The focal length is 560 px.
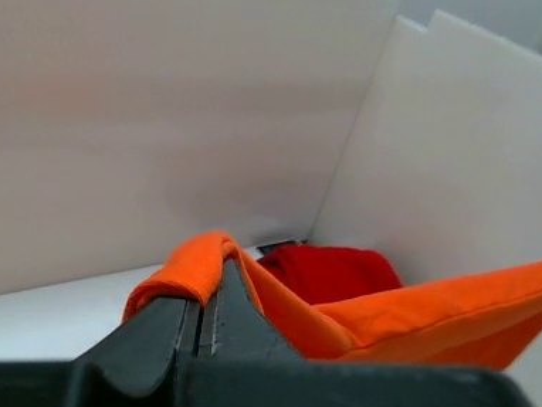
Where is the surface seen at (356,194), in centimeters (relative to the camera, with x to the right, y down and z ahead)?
(17.2, -1.7, 114.5)

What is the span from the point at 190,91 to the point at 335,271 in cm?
41.0

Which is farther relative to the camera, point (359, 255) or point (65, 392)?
point (359, 255)

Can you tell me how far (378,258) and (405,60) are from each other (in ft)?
1.18

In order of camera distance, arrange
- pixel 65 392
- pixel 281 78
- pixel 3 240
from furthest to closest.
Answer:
pixel 281 78, pixel 3 240, pixel 65 392

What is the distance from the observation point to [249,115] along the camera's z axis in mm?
952

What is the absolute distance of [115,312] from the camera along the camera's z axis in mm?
902

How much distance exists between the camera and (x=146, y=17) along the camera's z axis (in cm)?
74.1

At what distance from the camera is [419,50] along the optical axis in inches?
38.59

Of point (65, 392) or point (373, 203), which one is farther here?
point (373, 203)

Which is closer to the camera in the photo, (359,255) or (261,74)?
(261,74)

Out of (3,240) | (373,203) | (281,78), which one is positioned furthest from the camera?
(373,203)

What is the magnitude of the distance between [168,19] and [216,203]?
1.249 feet

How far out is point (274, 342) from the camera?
88 millimetres

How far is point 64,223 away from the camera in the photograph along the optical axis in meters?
0.87

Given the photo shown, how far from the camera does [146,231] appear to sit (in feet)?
3.22

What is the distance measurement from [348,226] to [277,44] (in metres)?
0.44

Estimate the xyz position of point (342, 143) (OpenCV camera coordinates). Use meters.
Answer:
(0.143, -0.120, 1.139)

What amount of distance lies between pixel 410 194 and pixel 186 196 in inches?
16.08

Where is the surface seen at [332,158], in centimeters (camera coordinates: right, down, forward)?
(12.4, -9.3, 115.1)

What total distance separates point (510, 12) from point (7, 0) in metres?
0.99

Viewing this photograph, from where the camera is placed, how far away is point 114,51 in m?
0.74

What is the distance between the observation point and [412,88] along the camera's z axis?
39.54 inches
